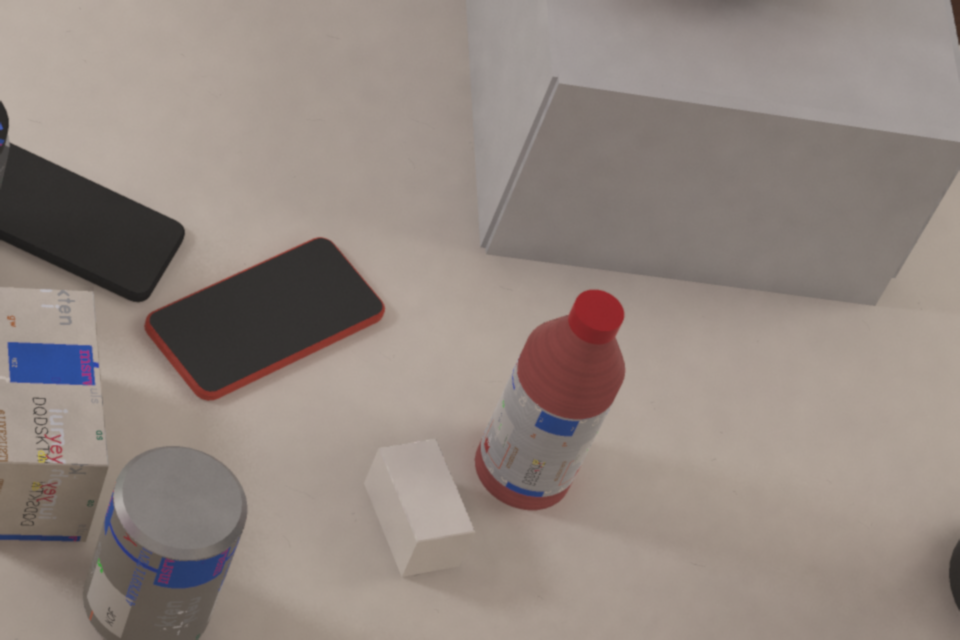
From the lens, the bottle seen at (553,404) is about one hundred eighty-two centimetres away.
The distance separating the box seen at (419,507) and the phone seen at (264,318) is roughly seventeen centimetres.
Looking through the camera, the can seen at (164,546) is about one hundred sixty-nine centimetres away.
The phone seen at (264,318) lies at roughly one hundred ninety-three centimetres from the camera.
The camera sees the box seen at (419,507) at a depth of one hundred eighty-four centimetres.
